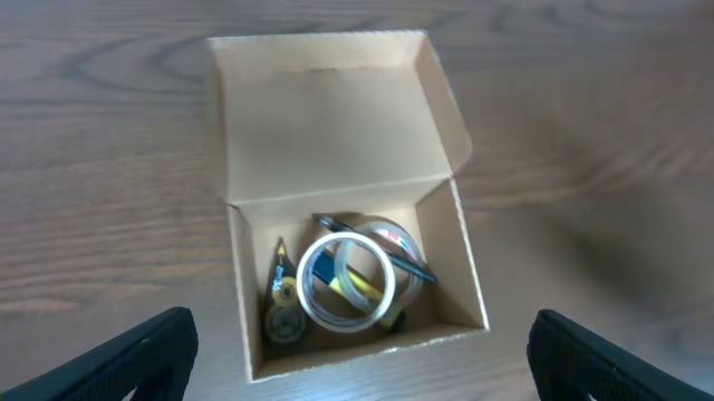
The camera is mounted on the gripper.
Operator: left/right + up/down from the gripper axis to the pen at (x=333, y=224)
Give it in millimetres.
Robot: left 26 / down 106
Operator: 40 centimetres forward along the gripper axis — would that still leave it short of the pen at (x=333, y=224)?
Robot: no
